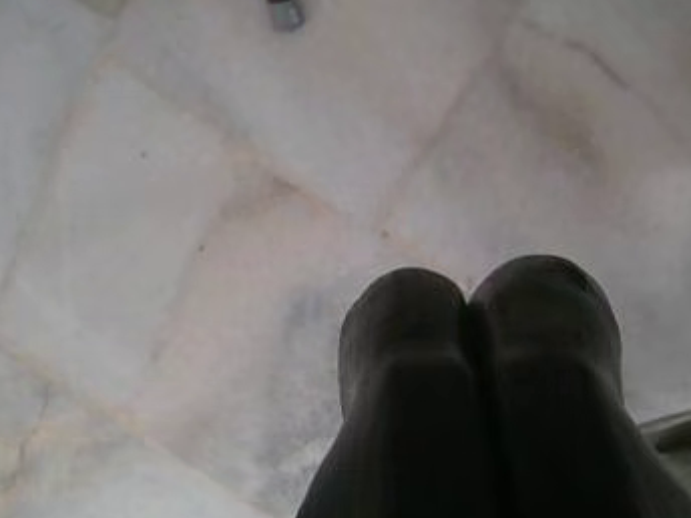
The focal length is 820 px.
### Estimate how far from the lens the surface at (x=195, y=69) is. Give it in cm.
66.5

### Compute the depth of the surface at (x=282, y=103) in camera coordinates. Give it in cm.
65.2

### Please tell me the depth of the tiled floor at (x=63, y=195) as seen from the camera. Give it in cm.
69.1

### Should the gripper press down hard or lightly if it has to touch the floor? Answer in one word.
Lightly

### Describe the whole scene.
The camera looks down at a pale, marble-like floor with faint seams and brownish stains. Dark, rounded gripper fingers reach in from the bottom, held side by side. A small grey object is cut off by the top edge, and part of another object shows at the lower right edge.

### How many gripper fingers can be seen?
There are two gripper fingers in view.

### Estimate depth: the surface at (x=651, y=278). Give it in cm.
60.2

